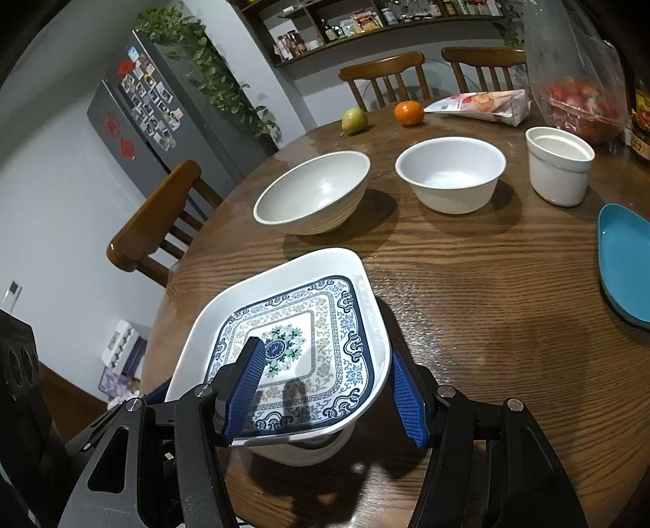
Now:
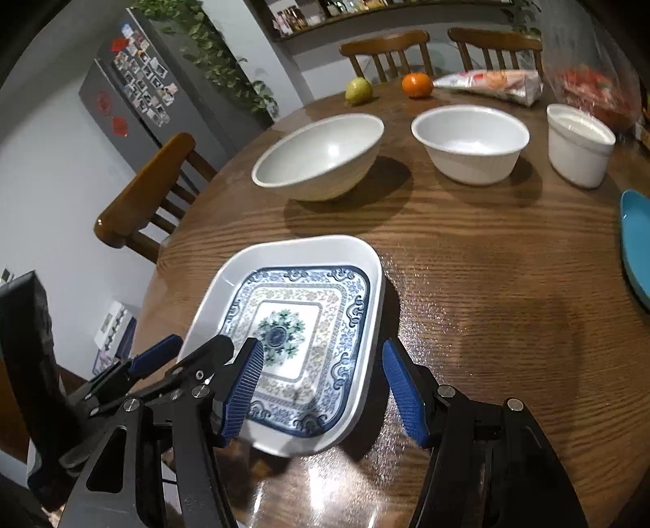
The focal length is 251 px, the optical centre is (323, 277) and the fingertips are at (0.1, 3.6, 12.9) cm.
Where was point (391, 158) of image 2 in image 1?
[380, 191]
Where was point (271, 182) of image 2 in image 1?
[270, 220]
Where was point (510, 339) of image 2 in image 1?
[479, 357]
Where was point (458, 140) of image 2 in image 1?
[440, 173]
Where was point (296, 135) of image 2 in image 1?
[292, 172]
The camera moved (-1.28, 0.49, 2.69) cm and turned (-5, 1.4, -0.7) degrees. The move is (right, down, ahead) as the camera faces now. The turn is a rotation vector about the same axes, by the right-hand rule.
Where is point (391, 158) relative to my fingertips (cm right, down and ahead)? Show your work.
In image 1: (380, 191)
Lens distortion: too large to triangulate
Depth ≈ 26.4 cm
Right of the camera ≈ 8.0 cm
Down from the camera ≈ -14.0 cm
From the fingertips = (right, down, depth) - fingertips = (8.0, -14.0, 26.4) - (0.1, 3.6, 12.9) = (7.9, -17.6, 13.5) cm
Would closing now pinch that exact spot? no
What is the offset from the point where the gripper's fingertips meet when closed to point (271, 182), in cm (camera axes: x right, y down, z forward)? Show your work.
In image 1: (270, 220)
Lens distortion: too large to triangulate
Depth ≈ 24.8 cm
Right of the camera ≈ -5.4 cm
Down from the camera ≈ -10.0 cm
From the fingertips = (right, down, depth) - fingertips = (-5.4, -10.0, 24.8) - (0.1, 3.6, 12.9) = (-5.5, -13.6, 11.9) cm
Would closing now pinch that exact spot? no
